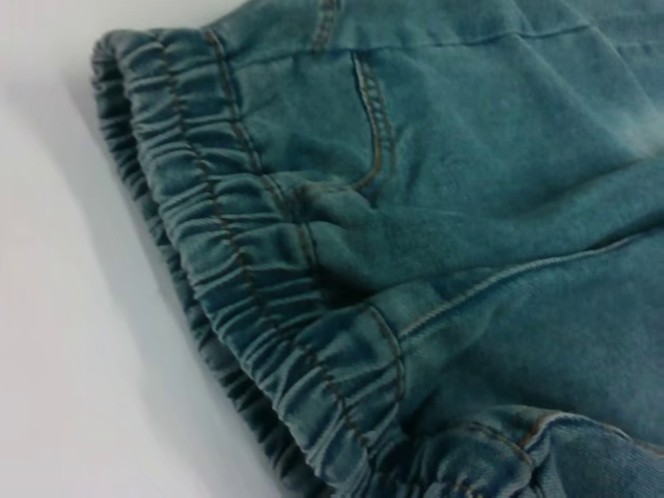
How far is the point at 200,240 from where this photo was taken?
0.201 meters

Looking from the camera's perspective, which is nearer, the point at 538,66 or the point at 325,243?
the point at 325,243

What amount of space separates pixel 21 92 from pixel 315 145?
10.7cm

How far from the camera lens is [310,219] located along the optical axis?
8.78 inches

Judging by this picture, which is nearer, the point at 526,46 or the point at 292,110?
the point at 292,110

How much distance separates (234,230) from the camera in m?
0.205

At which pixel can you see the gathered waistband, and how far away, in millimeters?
[260, 281], 202 millimeters

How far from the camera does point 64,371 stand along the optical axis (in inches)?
7.43

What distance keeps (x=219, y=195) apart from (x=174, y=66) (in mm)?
48

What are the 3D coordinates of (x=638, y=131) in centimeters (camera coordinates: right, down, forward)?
(15.9, -6.1, 32.4)

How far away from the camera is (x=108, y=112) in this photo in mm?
219

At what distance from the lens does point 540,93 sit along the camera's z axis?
300 millimetres

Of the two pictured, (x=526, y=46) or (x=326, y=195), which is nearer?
(x=326, y=195)

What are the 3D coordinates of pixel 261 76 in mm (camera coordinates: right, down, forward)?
(-23, -65, 236)

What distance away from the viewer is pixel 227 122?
22.2 cm

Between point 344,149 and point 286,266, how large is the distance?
0.058 meters

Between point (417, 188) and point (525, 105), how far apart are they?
0.082 metres

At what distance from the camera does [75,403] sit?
7.31 inches
